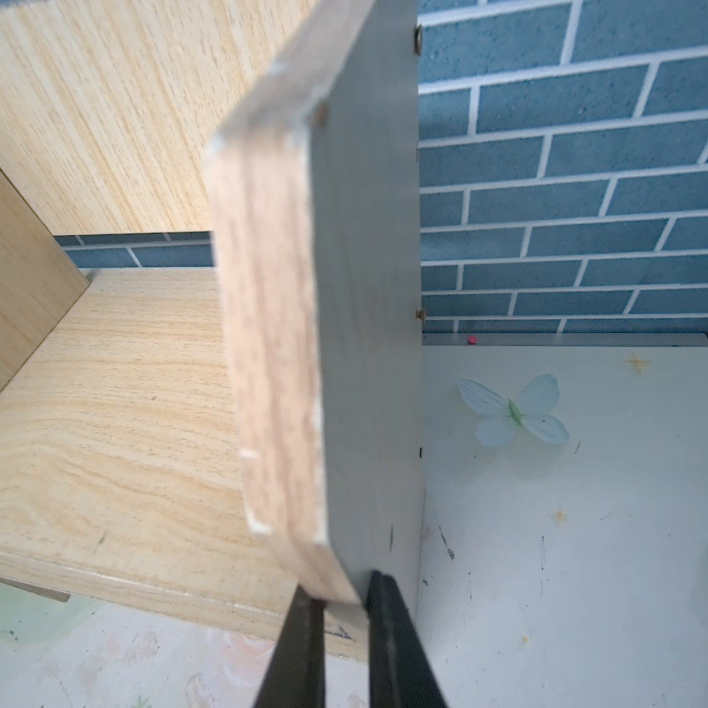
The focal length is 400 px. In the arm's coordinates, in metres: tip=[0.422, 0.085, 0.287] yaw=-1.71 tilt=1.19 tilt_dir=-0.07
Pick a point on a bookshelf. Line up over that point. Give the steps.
Bookshelf: pixel (133, 399)
Going straight down, the gripper lands at: (336, 591)
Error right in the picture ≈ -0.100 m
Error up in the picture ≈ 0.084 m
Picture right, in the arm's axes = (cos(yaw), sin(yaw)) = (cos(-1.71), sin(-1.71)) = (-0.139, -0.990)
Picture up, in the arm's axes = (-sin(yaw), cos(yaw)) = (0.990, -0.139)
Move = error right · picture right + error up · picture up = -0.100 · (-0.139, -0.990) + 0.084 · (0.990, -0.139) = (0.097, 0.087) m
Target = tip + move = (0.422, 0.085) + (0.097, 0.087) = (0.519, 0.172) m
Length of the move = √(0.097² + 0.087²) = 0.130 m
Lined up before the move (within 0.02 m)? 0.130 ≥ 0.02, so no
